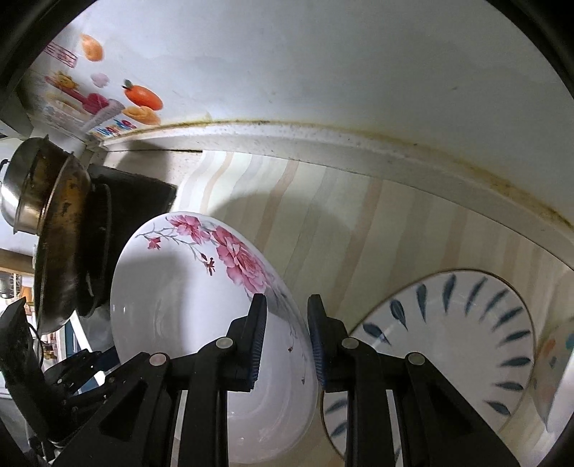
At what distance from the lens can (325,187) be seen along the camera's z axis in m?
0.187

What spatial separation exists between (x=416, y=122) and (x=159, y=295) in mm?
235

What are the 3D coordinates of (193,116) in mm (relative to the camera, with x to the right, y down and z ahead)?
(-112, -151, 216)

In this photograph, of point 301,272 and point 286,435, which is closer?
point 286,435

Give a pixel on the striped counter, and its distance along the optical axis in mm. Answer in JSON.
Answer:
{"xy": [341, 223], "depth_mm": 176}

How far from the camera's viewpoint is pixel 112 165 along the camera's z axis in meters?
0.413

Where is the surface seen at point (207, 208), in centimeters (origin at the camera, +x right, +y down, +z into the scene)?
(-8.8, -4.0, 23.2)

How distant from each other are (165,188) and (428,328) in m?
0.344

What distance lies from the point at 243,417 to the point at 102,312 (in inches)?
12.33

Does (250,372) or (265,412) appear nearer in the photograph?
(250,372)

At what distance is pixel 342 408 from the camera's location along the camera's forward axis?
0.142 meters

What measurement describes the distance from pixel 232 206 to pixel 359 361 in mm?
192

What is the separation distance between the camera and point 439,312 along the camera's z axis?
0.440 ft

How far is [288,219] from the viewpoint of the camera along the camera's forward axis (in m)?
0.193

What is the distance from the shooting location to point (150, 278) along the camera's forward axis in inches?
6.18

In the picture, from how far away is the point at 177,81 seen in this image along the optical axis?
15.1 cm

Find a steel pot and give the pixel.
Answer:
[21, 194]

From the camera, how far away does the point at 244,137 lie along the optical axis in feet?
0.659

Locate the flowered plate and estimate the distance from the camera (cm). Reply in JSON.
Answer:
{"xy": [187, 308], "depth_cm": 15.6}

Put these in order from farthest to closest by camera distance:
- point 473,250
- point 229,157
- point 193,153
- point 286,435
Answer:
1. point 193,153
2. point 229,157
3. point 473,250
4. point 286,435
